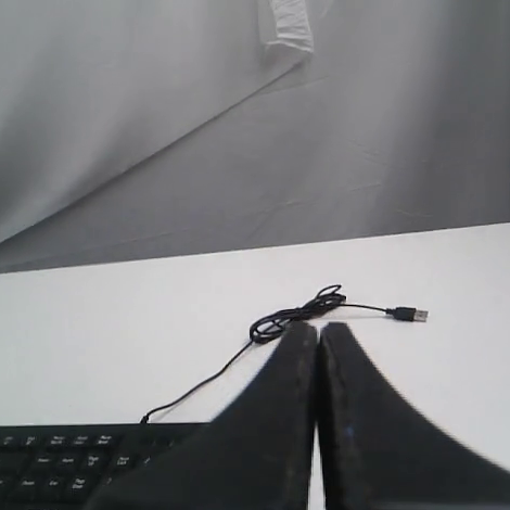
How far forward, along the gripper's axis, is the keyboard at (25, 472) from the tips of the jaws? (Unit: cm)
Roughly 20 cm ahead of the tips.

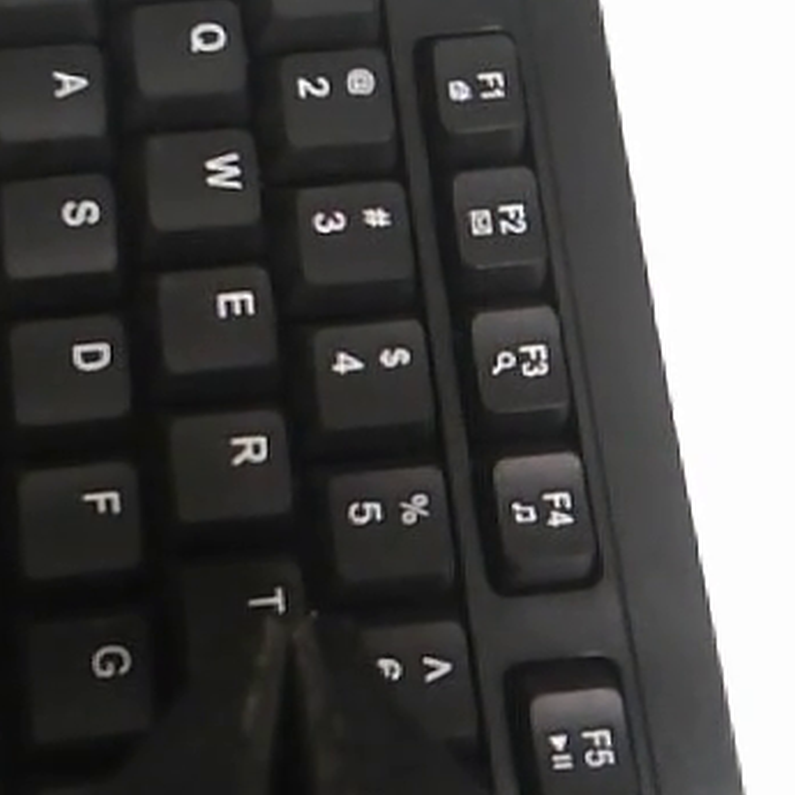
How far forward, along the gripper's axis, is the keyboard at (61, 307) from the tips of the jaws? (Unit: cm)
Roughly 4 cm ahead of the tips.

